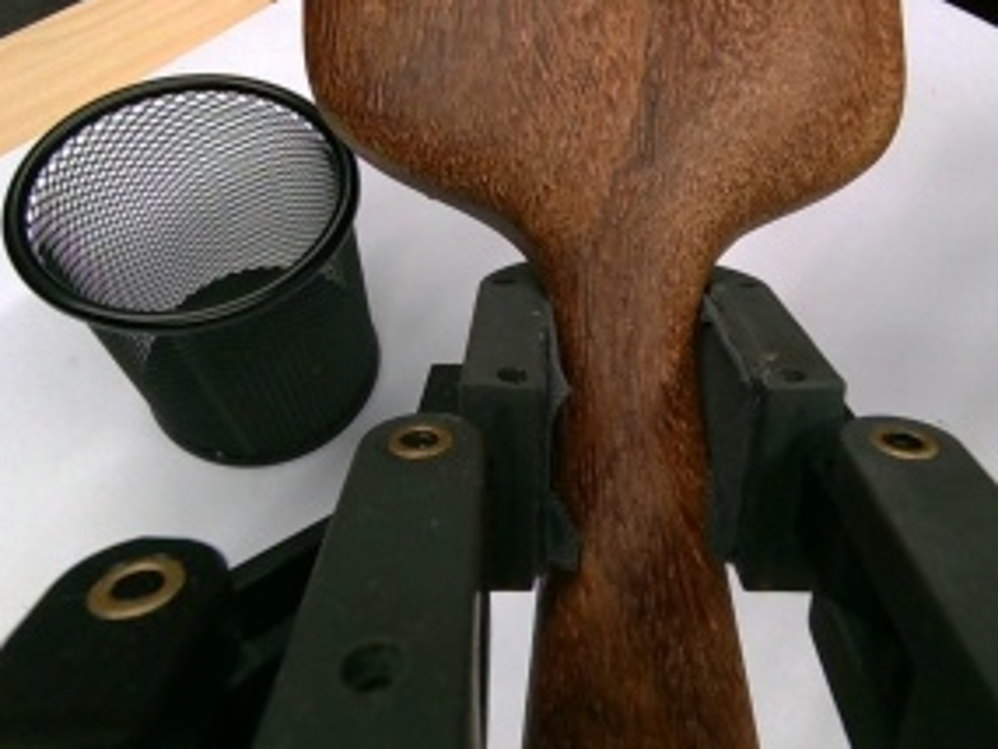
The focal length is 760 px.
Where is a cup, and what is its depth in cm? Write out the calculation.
Pixel: (183, 197)
Edge pixels: (87, 106), (362, 400)
Apparent size = √((362 − 87)² + (400 − 106)²) = 403 px
Actual size ≈ 12.3 cm
Distance = focal length × actual size / apparent size = 760 × 12.3 / 403 = 23.2 cm
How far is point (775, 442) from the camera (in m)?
0.072
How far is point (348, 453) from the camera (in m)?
0.272
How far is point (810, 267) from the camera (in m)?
0.339
